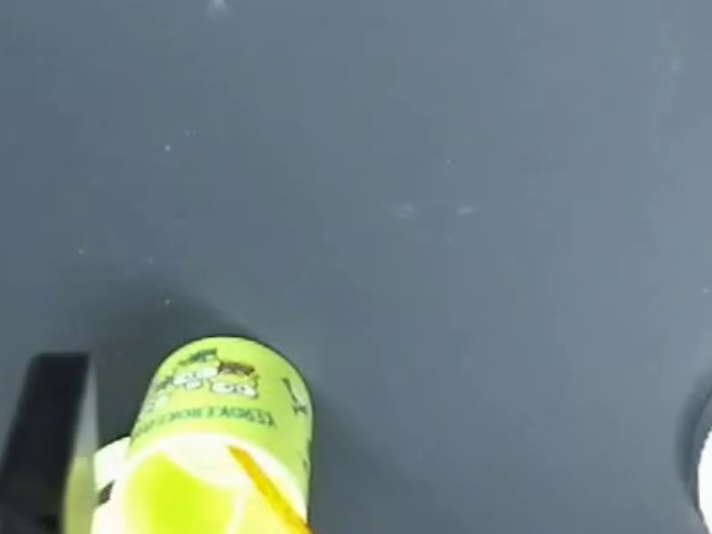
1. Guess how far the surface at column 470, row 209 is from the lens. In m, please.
0.619 m
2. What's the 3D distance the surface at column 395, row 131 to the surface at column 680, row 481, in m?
0.233 m
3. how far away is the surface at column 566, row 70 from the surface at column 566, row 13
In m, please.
0.026 m
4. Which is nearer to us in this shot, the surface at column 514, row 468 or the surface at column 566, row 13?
the surface at column 566, row 13
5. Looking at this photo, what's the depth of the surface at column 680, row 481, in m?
0.677 m
